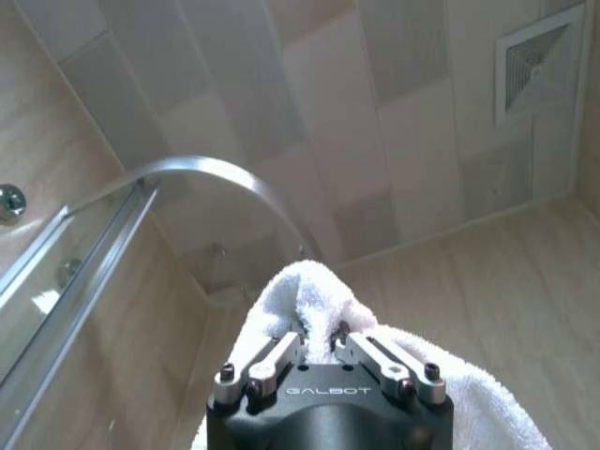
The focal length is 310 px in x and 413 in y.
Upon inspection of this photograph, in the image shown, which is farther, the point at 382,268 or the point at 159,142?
the point at 382,268

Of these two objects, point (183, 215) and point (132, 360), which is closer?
point (132, 360)

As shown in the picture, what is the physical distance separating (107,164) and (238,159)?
621 mm

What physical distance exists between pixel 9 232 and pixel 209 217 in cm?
76.7

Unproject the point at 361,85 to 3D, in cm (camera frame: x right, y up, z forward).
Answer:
(24.2, 45.2, 128.6)

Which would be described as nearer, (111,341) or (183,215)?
(111,341)

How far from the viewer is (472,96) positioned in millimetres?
1289

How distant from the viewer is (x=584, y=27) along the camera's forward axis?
45.45 inches

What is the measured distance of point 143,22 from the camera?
3.920 feet

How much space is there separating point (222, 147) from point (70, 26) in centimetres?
66.7

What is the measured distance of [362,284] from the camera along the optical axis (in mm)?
1614

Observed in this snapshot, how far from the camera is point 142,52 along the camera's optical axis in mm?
1248

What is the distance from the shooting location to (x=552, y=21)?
1.147 m

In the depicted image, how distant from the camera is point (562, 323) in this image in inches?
45.36

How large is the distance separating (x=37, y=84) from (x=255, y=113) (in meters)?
0.859

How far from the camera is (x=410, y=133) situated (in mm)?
1375

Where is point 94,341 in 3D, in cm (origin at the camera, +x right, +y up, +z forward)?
(-82.6, -33.4, 119.3)
